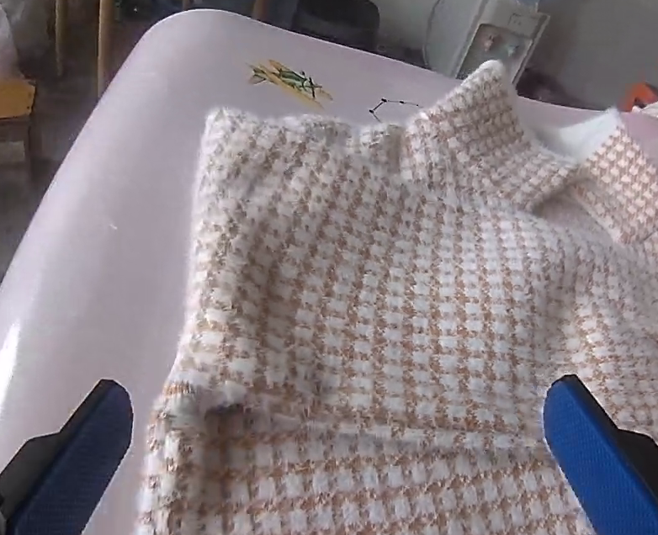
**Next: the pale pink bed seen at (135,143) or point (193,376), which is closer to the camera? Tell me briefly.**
It looks like point (193,376) is nearer.

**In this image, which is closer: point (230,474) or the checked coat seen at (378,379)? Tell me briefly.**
Point (230,474), it seems.

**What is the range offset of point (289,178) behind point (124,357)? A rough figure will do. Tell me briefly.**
Close to 0.06 metres.

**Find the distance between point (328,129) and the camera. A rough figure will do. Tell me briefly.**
That's 0.32 metres.

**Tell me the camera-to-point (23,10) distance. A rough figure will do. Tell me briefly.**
1.00 metres, roughly.

